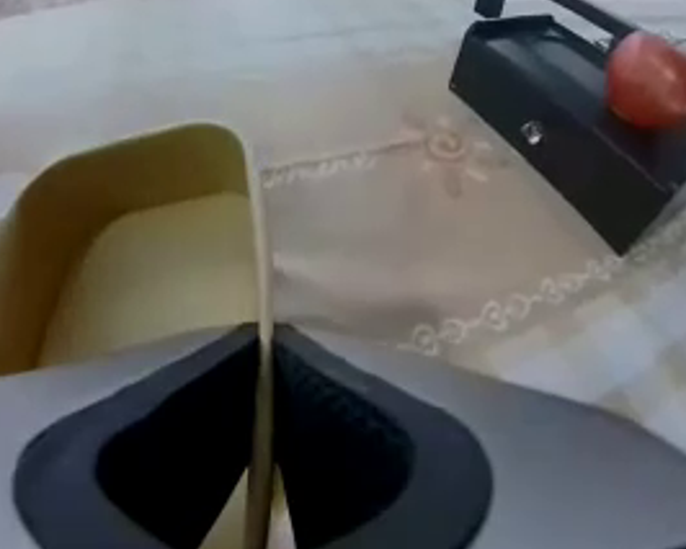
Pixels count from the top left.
- What's the depth of the surface at (532, 60) in this frame? Tell me briefly.
- Looks like 32.6 cm.
- The surface at (578, 305) is how far from the camera? Tell me briefly.
- Roughly 27.6 cm from the viewpoint.
- Is the distance from the camera to the surface at (609, 199) greater than the distance to the surface at (359, 333)? Reply YES or NO.
- YES.
